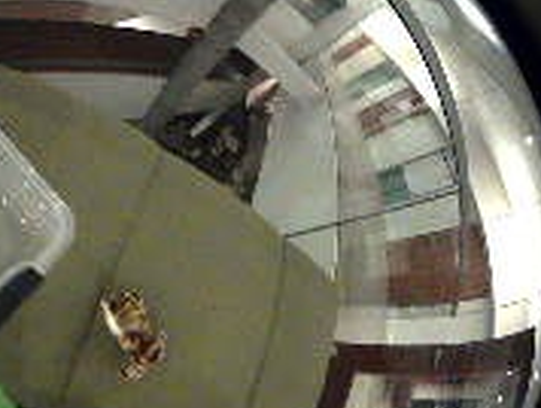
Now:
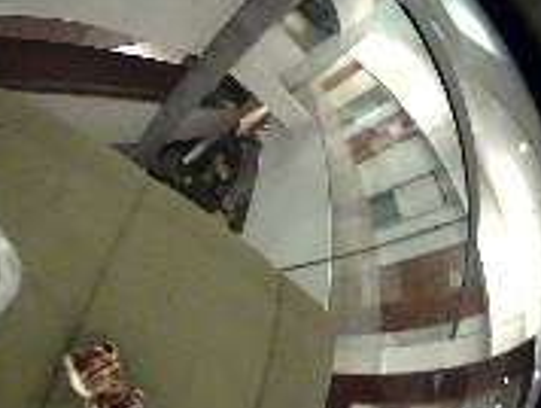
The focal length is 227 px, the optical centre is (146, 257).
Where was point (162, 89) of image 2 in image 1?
[166, 63]
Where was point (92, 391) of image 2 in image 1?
[125, 328]
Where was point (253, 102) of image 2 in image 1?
[261, 74]
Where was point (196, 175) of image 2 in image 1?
[204, 147]
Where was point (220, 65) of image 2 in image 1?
[225, 38]
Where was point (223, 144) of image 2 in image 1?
[231, 117]
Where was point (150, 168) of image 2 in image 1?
[161, 141]
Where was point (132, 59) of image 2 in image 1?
[133, 33]
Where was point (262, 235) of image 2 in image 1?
[270, 206]
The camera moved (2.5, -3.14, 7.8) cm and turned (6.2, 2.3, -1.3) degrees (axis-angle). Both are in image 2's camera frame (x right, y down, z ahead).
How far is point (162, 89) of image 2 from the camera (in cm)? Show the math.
Match in image 1: (166, 63)
Lens distortion: too large to triangulate
Estimated depth ≈ 462.9 cm
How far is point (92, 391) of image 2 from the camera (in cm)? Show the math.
Match in image 1: (125, 328)
Lens distortion: too large to triangulate
Estimated depth ≈ 32.3 cm
